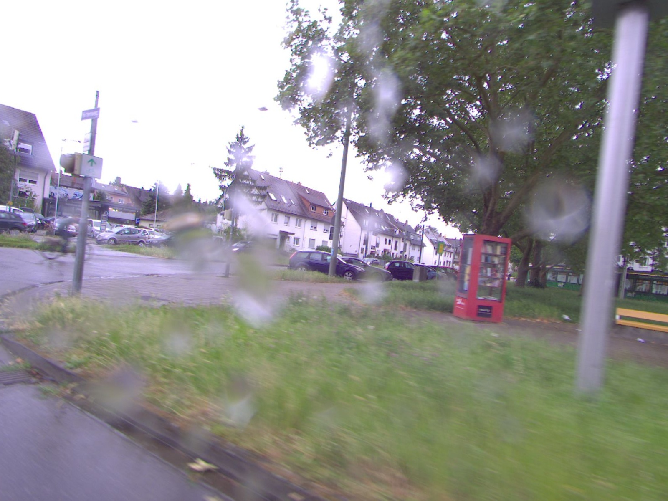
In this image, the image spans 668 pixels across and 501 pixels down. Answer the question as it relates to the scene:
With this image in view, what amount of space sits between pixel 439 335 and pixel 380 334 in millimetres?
965

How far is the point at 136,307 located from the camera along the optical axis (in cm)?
698

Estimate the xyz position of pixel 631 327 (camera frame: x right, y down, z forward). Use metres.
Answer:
(8.03, 1.99, 10.88)

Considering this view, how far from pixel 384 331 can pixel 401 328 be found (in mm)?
1207

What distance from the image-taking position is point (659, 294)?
37519mm

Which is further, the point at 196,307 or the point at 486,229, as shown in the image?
the point at 486,229

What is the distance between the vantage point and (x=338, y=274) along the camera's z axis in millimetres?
22768

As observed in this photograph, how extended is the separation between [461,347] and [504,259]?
6.11 m

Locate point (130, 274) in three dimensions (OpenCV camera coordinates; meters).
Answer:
(-7.33, 0.81, 14.99)

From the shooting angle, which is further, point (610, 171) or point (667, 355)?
point (667, 355)

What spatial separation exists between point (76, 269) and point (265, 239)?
4448 cm

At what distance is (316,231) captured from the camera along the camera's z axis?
68.9m

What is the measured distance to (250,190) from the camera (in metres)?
51.9

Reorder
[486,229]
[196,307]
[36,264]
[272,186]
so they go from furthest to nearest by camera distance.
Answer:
1. [272,186]
2. [486,229]
3. [36,264]
4. [196,307]

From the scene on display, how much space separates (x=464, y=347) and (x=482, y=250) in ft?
18.1

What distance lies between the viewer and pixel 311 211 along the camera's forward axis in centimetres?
6807

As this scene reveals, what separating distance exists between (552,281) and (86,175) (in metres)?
54.1

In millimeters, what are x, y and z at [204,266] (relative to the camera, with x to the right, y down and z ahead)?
(-6889, 837, 22157)

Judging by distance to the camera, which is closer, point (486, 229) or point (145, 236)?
point (486, 229)

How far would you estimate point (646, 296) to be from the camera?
38.7 metres

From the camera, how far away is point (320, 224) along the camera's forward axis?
228 ft

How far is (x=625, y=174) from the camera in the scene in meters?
3.85

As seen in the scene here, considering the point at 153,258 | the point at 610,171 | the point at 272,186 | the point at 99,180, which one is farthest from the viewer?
the point at 272,186
